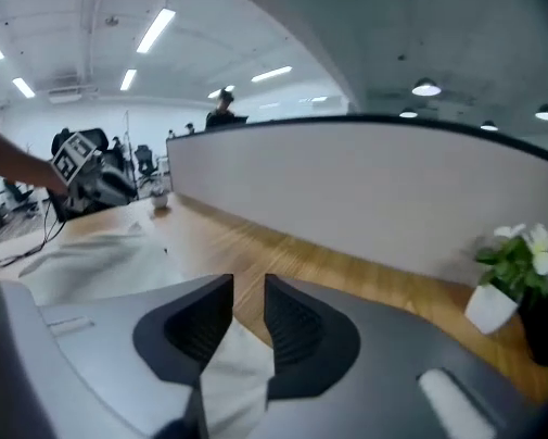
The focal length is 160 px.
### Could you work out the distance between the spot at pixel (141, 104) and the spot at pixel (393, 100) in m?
7.94 metres

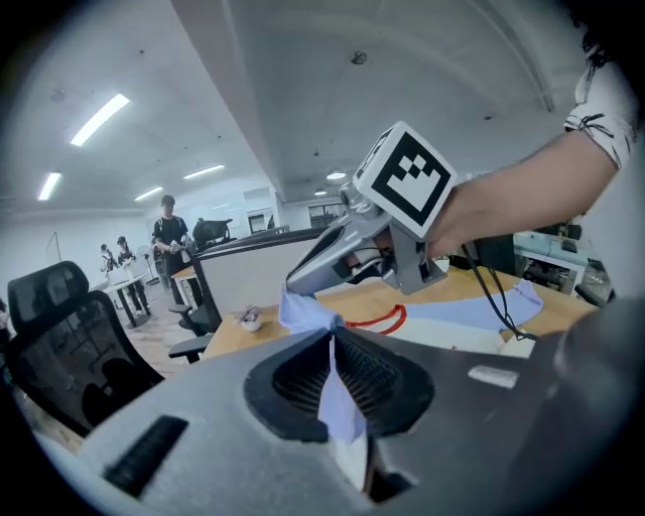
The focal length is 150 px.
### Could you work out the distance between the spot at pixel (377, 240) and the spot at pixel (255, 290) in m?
0.55 metres

